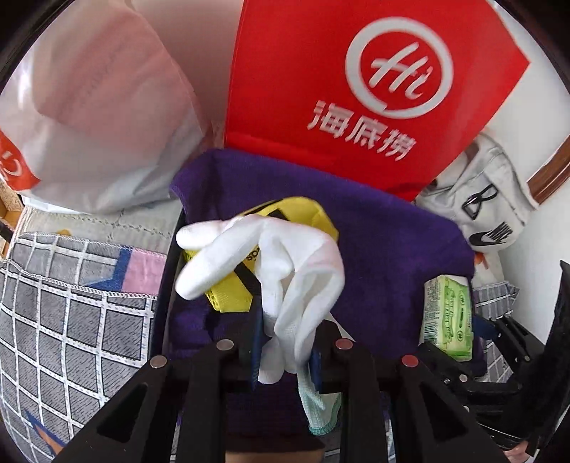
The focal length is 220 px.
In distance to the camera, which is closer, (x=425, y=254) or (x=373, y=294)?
(x=373, y=294)

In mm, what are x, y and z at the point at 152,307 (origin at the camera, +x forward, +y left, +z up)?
(140, 97, -46)

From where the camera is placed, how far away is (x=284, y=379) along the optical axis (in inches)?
5.46

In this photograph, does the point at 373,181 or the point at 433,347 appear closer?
the point at 433,347

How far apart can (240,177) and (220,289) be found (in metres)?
0.102

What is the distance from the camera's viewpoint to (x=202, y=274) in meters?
0.089

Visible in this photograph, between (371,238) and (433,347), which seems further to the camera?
(371,238)

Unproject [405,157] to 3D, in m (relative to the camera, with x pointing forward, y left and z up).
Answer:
(0.170, -0.117, 0.084)

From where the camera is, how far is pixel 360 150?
170mm

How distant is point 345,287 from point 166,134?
0.193 metres

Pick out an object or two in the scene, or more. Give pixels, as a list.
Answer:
- grey checked bedspread [71,320]

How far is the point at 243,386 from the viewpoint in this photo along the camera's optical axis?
6.4cm

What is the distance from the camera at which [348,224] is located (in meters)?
0.212

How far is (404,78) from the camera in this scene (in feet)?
0.328

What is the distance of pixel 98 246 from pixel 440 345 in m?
0.294

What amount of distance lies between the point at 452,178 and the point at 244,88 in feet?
0.856

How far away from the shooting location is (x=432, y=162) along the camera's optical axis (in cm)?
16.9

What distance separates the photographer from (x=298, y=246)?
0.276ft
